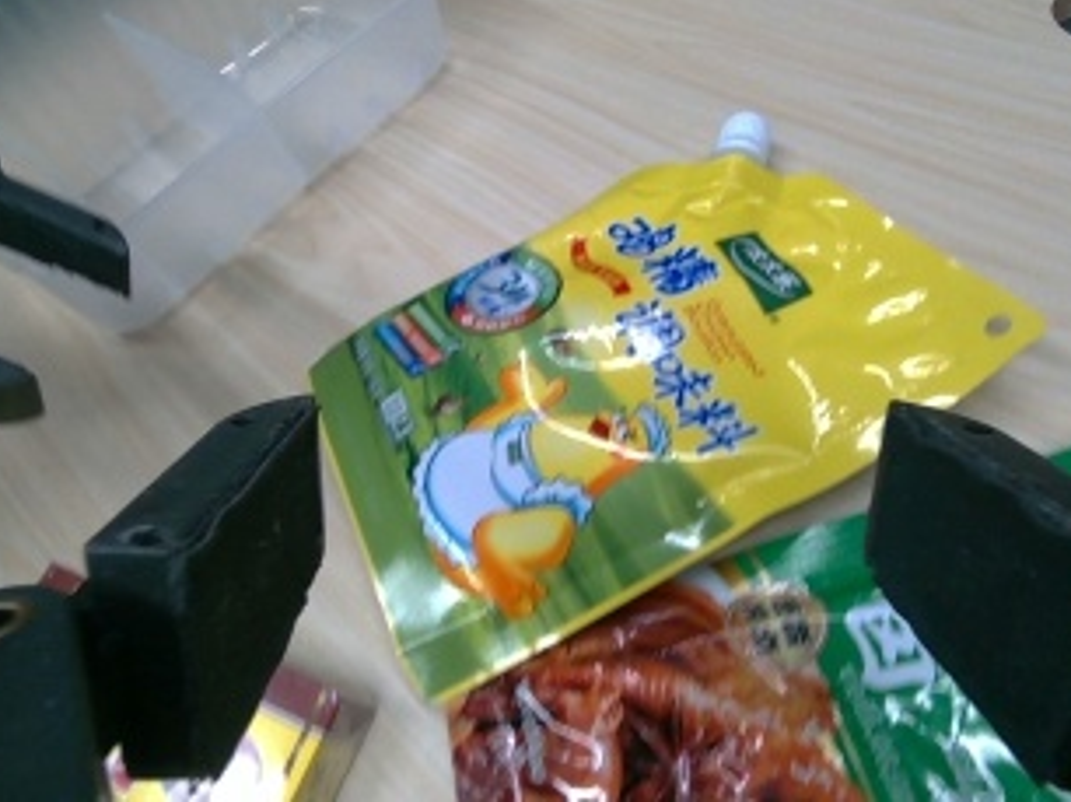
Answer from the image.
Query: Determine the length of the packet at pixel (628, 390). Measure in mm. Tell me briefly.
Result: I'd guess 202 mm.
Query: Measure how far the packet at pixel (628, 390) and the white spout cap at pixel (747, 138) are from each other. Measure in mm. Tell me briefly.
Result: Roughly 117 mm.
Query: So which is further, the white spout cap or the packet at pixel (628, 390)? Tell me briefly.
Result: The white spout cap sits farther back.
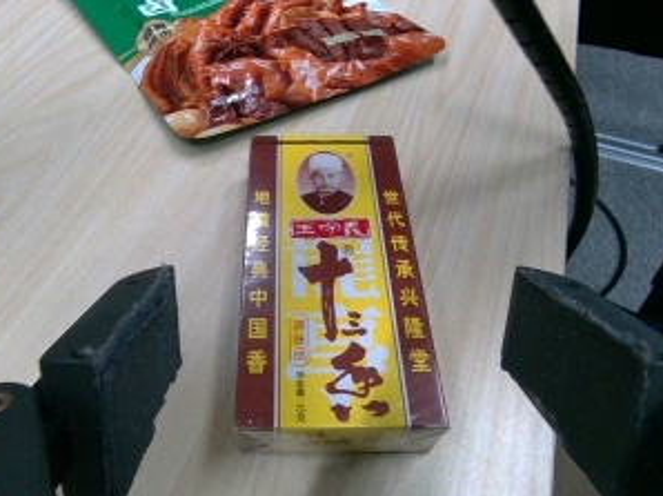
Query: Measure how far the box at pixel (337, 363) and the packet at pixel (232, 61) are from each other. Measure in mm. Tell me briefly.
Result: Roughly 177 mm.
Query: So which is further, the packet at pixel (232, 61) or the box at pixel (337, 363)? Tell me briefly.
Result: The packet sits farther back.
